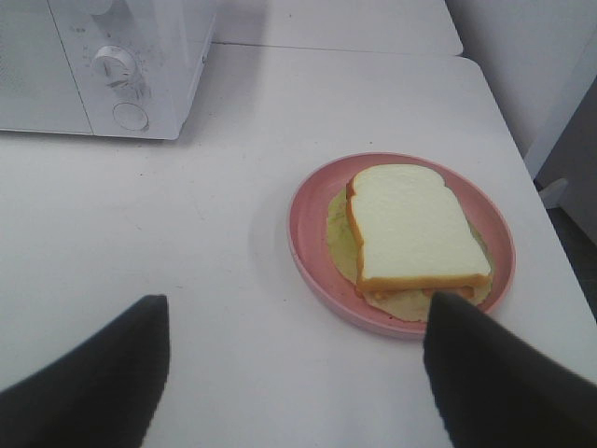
Measured only along the gripper's pointing direction, how far away from the fingertips is the sandwich located at 410,234?
27.1 cm

Distance from the jaw tips to the round pink plate located at 308,243 along the approach axis?
30.0 cm

What side-to-side motion aligns the claw with the sandwich located at 410,234?
10.5 cm right

Left or right of the claw is the round pink plate located at 308,243?
Right

